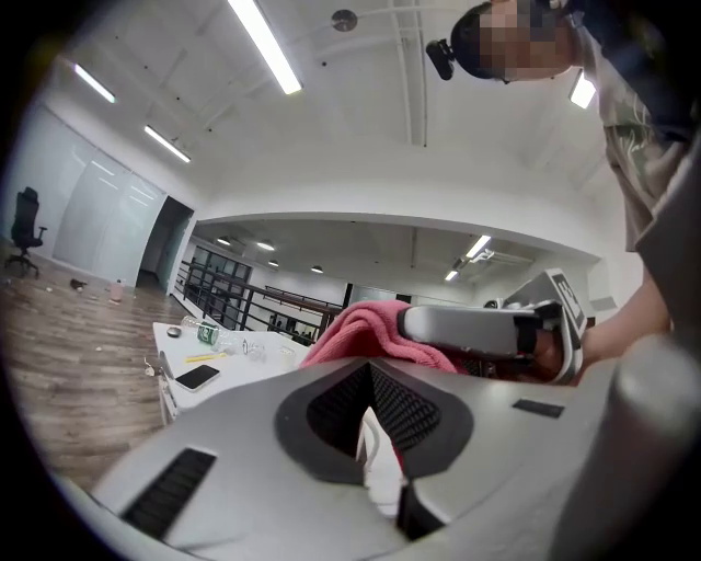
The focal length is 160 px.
The range from the camera to the surface at (433, 281) is 5.91 m.
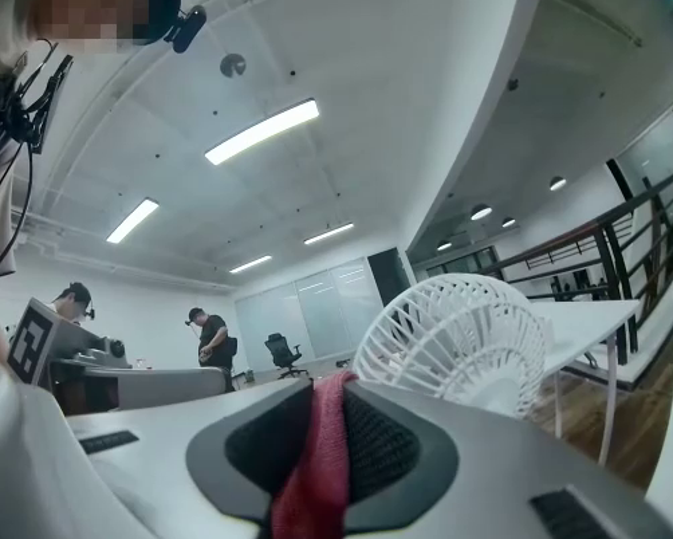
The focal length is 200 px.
The range from the camera to the surface at (286, 263) is 5.75 m.
